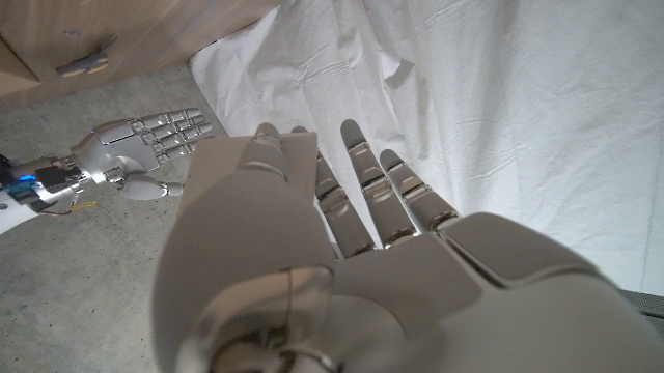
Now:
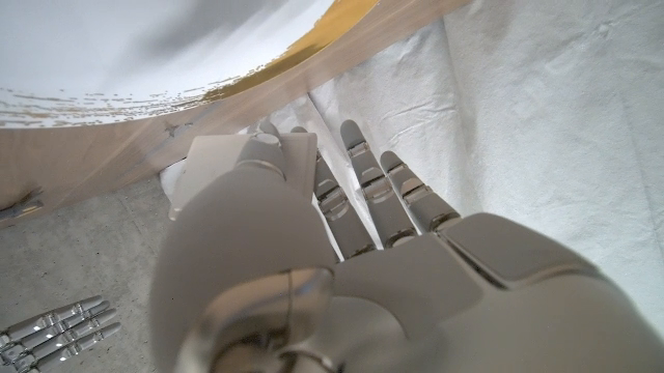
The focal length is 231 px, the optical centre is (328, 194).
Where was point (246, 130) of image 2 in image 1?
[274, 13]
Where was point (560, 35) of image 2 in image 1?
out of view
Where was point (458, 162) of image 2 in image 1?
[491, 43]
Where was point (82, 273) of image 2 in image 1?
hidden
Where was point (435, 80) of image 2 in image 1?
out of view
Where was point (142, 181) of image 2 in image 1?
[174, 68]
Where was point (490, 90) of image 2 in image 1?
out of view
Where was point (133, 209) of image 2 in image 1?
[169, 95]
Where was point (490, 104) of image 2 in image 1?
out of view
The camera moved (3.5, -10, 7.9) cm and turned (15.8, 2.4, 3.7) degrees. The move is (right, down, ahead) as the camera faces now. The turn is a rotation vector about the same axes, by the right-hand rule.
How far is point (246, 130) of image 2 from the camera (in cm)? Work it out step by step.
In image 1: (274, 13)
Lens distortion: small, but non-square pixels can throw off triangulation
Depth ≈ 65.9 cm
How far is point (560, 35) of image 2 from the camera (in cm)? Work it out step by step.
In image 1: out of view, so can't triangulate
Depth ≈ 34.2 cm
